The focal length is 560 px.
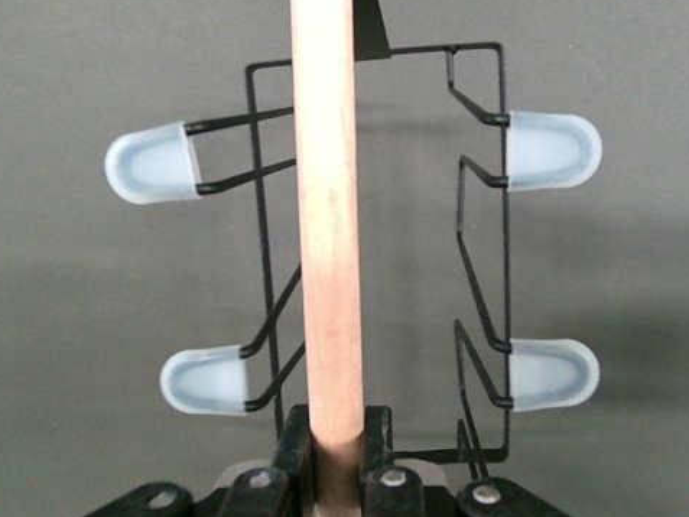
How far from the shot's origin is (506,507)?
0.105 meters

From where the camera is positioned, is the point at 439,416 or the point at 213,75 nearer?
the point at 213,75

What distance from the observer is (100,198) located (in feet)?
1.374

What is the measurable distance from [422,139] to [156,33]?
0.199 metres

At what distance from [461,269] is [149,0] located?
0.290m

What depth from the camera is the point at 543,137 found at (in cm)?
14.4

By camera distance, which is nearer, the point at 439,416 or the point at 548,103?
the point at 548,103

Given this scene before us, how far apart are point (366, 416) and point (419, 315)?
0.908ft

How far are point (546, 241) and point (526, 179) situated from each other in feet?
0.913

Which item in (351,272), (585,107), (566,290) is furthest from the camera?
(566,290)

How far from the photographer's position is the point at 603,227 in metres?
0.403

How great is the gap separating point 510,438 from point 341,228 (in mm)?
368

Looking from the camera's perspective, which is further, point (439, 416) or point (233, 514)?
point (439, 416)

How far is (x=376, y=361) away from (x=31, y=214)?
0.279 metres

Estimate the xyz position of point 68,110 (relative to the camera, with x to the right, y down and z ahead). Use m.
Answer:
(-0.196, -0.106, 0.407)

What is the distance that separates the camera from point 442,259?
16.30 inches

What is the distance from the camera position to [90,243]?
42.6cm

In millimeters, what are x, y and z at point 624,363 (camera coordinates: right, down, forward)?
(218, 82, 423)

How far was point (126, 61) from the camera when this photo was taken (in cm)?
39.8

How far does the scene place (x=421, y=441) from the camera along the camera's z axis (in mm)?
444

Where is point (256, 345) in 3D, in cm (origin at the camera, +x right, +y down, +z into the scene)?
(-2.9, 3.0, 19.2)

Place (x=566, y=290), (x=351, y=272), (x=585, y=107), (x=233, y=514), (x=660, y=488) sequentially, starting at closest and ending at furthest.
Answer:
(x=233, y=514) < (x=351, y=272) < (x=585, y=107) < (x=566, y=290) < (x=660, y=488)

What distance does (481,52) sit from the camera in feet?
1.257
